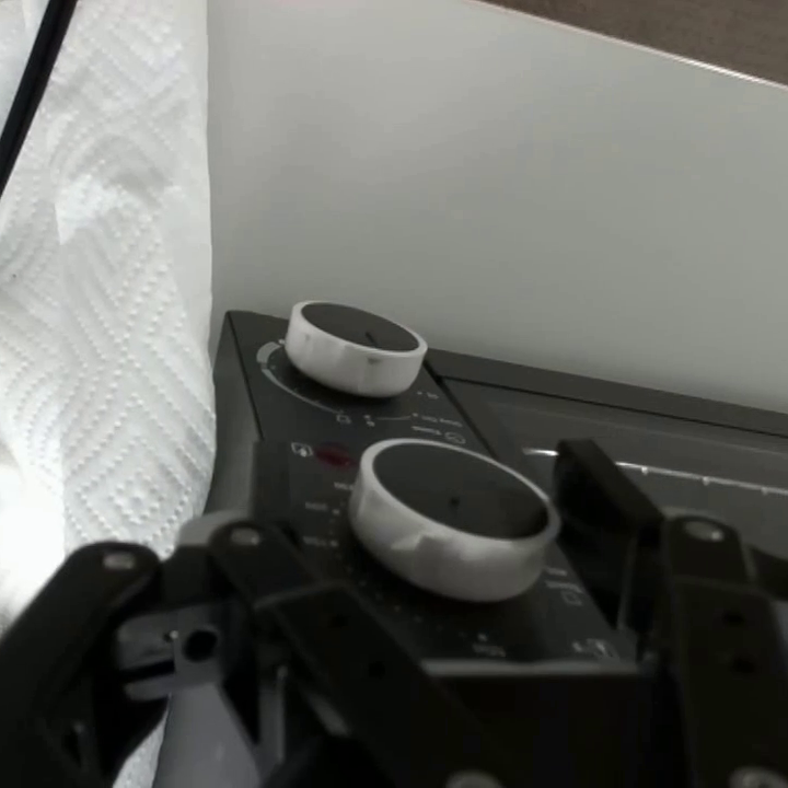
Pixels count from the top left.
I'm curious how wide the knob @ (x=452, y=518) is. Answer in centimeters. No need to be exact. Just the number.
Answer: 4
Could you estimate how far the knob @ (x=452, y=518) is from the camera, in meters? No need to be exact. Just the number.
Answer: 0.16
